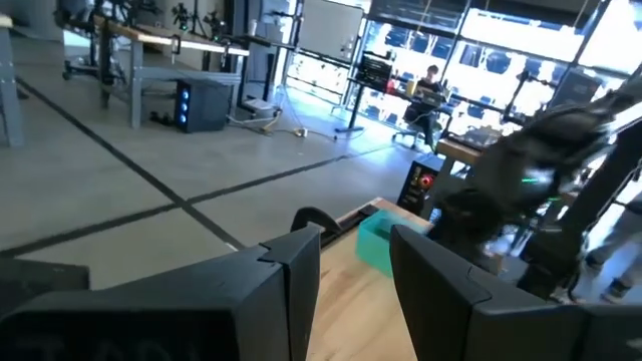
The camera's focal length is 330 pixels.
Between the surface at (411, 270) and the surface at (510, 77), the more distant from the lens is the surface at (510, 77).
From the camera's viewpoint, the farther of the surface at (566, 269) and the surface at (216, 269) is the surface at (566, 269).
Of the surface at (359, 22) and the surface at (247, 134), the more remote from the camera is the surface at (359, 22).
From the lens, the surface at (302, 114) is about 504 centimeters away.
The distance from the surface at (359, 22) to the surface at (566, 269) is 469 centimeters.
The distance separating the surface at (302, 114) and the surface at (411, 270) is roughly 509 centimeters.
The estimated distance from the surface at (510, 77) to the surface at (216, 269) is 483 centimeters.
